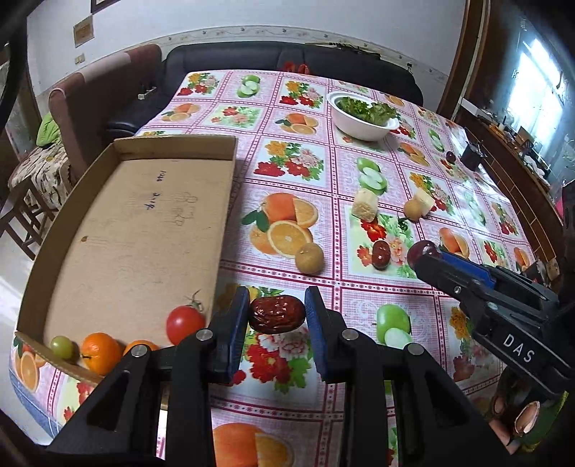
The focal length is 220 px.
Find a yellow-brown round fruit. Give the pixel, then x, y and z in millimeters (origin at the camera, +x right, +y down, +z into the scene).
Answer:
(308, 258), at (28, 20, 191)

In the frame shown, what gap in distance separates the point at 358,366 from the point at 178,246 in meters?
0.19

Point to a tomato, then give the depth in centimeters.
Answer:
(185, 324), 13.5 centimeters

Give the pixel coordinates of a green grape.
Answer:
(61, 346)

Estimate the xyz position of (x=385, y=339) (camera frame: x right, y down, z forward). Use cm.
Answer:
(9.9, 9.4, 16.8)

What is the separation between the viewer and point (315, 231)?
23.6cm

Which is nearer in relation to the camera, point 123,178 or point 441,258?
point 441,258

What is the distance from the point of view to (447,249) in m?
0.24

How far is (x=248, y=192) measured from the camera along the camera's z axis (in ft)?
0.86

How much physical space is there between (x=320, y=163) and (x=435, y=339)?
0.28 m

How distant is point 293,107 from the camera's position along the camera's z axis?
414 millimetres

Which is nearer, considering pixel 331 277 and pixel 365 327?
pixel 365 327

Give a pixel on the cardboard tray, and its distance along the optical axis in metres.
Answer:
[143, 223], 0.213 metres

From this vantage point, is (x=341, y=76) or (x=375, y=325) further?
(x=341, y=76)

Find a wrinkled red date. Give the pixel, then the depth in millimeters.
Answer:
(275, 313), 120 millimeters

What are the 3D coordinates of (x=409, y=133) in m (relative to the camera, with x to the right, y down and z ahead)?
(0.324, -0.251, 0.428)

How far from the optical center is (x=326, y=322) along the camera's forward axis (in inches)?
3.54

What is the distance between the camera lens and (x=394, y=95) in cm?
114.6

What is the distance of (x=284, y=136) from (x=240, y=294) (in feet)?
1.02

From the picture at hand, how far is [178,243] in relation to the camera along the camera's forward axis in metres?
0.20

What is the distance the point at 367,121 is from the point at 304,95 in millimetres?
171

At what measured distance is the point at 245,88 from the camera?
16.62 inches
